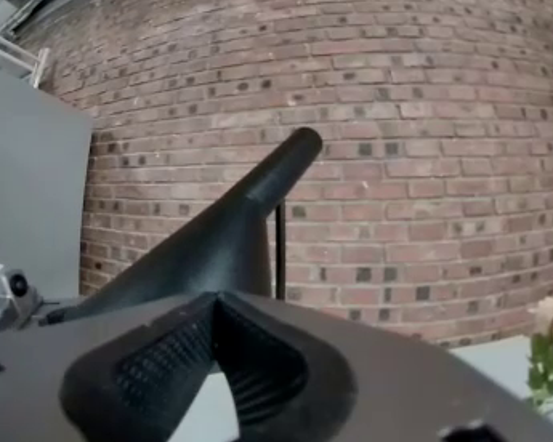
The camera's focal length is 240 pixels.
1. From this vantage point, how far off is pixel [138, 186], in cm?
about 75.9 cm
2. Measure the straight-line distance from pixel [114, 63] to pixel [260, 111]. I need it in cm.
about 74.5 cm
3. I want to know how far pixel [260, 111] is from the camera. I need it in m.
about 0.711 m
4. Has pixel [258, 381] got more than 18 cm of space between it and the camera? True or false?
false
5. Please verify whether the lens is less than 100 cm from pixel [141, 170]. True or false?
true
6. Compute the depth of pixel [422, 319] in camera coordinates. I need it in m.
about 0.685 m
